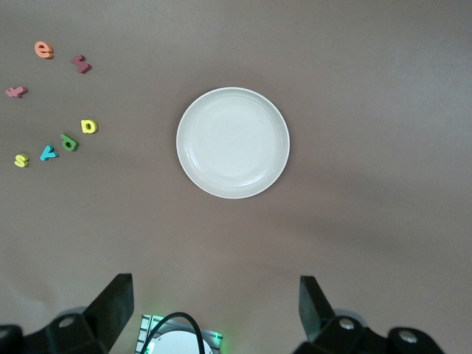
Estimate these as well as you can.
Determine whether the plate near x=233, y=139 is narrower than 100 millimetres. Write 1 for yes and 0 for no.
0
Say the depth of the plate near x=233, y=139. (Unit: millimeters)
516 millimetres
